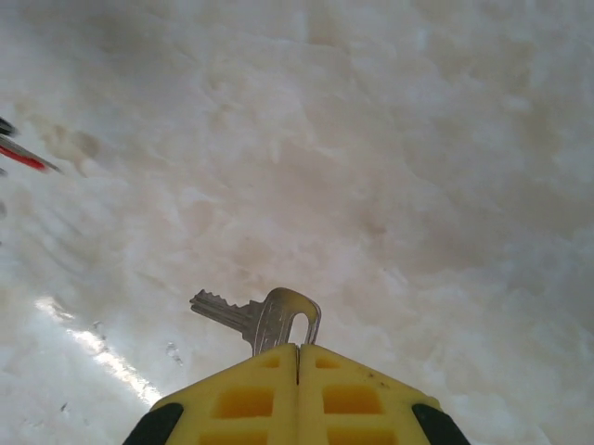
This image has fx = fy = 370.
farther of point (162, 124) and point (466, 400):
point (162, 124)
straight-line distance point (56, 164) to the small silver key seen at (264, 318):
184 millimeters
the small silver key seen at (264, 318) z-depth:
236 millimeters
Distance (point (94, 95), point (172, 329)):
178 millimeters
